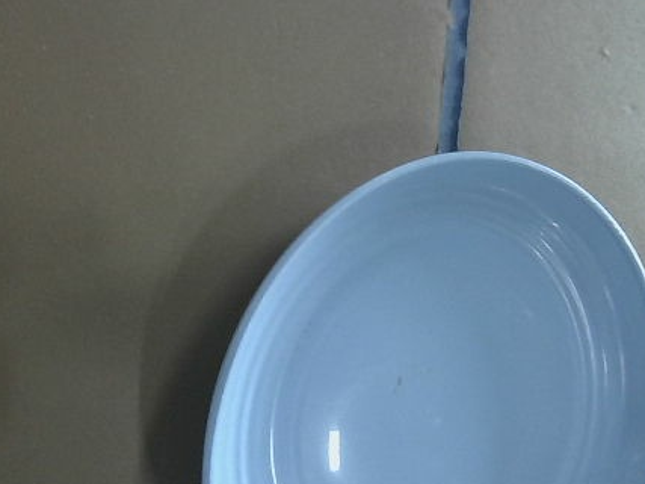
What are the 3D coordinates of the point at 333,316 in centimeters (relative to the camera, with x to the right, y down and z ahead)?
(0.4, 2.6, 24.2)

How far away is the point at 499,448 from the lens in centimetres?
28.0

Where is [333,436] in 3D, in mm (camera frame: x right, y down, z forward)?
(4, 67, 245)

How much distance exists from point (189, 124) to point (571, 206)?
14.6 centimetres

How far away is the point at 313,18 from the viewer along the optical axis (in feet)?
0.789

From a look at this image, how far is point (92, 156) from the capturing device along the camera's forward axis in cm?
21.0

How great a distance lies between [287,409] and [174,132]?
9.8cm

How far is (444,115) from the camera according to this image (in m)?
0.267

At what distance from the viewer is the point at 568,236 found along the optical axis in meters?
0.277

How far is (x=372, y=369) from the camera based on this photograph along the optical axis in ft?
0.825

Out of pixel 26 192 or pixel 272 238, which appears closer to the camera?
pixel 26 192

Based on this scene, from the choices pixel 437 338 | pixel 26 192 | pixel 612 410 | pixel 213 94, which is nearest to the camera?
pixel 26 192

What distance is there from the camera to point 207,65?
0.224 metres

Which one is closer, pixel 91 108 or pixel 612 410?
pixel 91 108

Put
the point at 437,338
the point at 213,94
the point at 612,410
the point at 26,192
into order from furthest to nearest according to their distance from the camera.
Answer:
the point at 612,410 → the point at 437,338 → the point at 213,94 → the point at 26,192

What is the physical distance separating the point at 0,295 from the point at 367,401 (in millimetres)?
126

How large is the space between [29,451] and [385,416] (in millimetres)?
119

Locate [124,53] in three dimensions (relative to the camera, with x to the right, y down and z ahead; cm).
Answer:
(-6.0, -5.7, 21.3)

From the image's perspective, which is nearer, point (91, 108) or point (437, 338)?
point (91, 108)

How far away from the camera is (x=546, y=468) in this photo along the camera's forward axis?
29.0cm

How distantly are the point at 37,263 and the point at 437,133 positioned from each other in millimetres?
148

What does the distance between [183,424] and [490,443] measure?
12.4 cm

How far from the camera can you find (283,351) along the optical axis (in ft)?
0.752
